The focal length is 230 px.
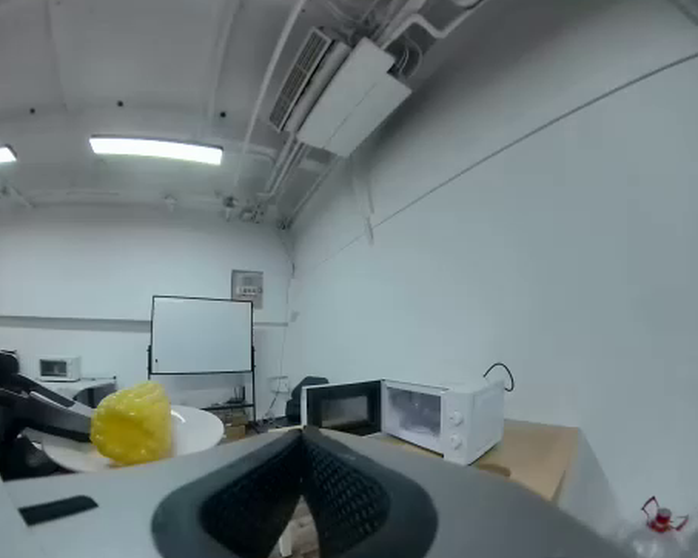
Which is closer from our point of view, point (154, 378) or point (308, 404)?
point (308, 404)

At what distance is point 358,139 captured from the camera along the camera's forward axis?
182.1cm

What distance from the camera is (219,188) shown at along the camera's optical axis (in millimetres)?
2498

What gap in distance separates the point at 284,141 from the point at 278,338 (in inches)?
91.05

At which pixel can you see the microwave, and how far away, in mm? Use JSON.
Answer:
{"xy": [435, 418], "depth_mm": 709}

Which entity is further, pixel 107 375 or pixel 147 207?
pixel 147 207

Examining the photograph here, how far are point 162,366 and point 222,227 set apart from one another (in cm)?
188.1

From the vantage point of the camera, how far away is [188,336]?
198.2 cm

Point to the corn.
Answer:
(131, 424)

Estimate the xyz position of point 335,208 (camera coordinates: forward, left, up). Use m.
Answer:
(2.448, 0.134, 0.743)

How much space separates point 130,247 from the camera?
2014 mm

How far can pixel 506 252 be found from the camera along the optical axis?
1.085 m

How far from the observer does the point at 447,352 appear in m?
1.251

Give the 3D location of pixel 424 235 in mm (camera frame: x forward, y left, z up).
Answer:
(1508, -487, 285)

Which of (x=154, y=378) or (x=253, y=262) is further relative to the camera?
(x=253, y=262)

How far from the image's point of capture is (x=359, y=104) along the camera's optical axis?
150.4 centimetres

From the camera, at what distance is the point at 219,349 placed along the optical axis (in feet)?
7.027

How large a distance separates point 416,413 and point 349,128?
1.920 m

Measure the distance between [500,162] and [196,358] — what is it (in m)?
2.896
